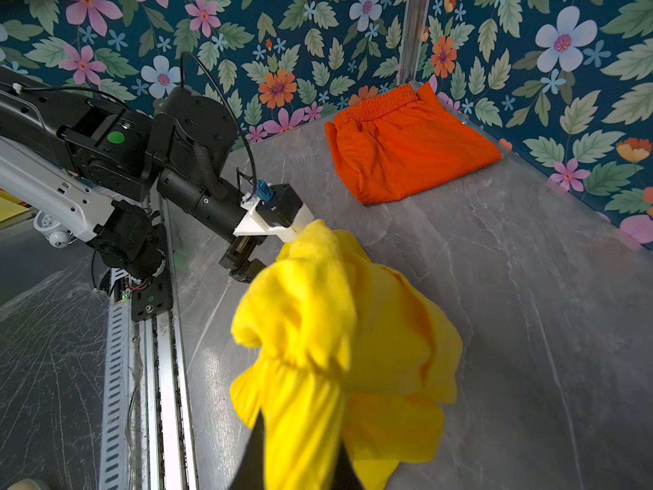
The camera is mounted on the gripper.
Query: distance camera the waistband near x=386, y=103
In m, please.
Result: 0.666
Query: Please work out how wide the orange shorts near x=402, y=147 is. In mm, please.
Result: 282
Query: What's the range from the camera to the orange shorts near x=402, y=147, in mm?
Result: 607
